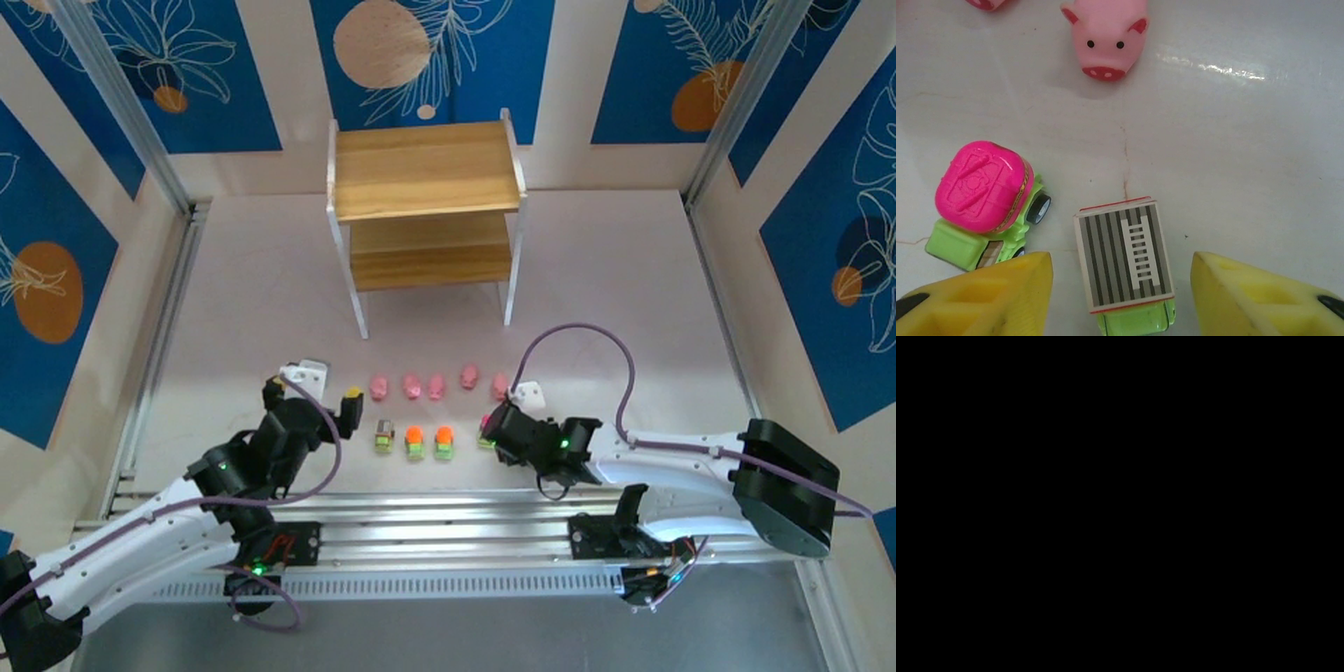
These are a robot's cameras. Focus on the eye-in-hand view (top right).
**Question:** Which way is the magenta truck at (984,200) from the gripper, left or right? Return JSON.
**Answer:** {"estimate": "left"}

